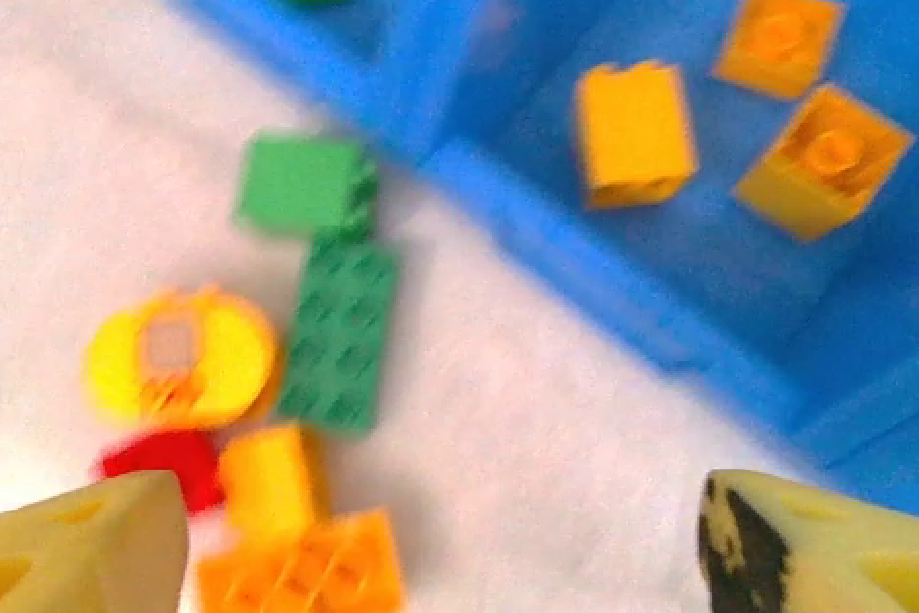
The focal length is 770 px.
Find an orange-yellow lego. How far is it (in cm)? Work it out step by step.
Location: (332, 576)
Opposite edges: (201, 606), (396, 559)
Size in pixels = √((396 − 201)² + (606 − 559)²) = 201 px
Real size ≈ 6.3 cm
Depth = focal length × real size ÷ size in pixels = 770 × 6.3 ÷ 201 = 24.1 cm
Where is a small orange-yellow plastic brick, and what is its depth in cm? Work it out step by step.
Location: (783, 34)
Opposite edges: (733, 23), (827, 57)
Size in pixels = √((827 − 733)² + (57 − 23)²) = 100 px
Real size ≈ 3.4 cm
Depth = focal length × real size ÷ size in pixels = 770 × 3.4 ÷ 100 = 26.2 cm
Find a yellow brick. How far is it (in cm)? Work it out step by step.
Location: (640, 161)
Opposite edges: (628, 70), (644, 203)
Size in pixels = √((644 − 628)² + (203 − 70)²) = 134 px
Real size ≈ 4.7 cm
Depth = focal length × real size ÷ size in pixels = 770 × 4.7 ÷ 134 = 27.0 cm
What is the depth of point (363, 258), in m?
0.266
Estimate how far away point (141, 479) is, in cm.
8.6
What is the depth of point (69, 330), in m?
0.287
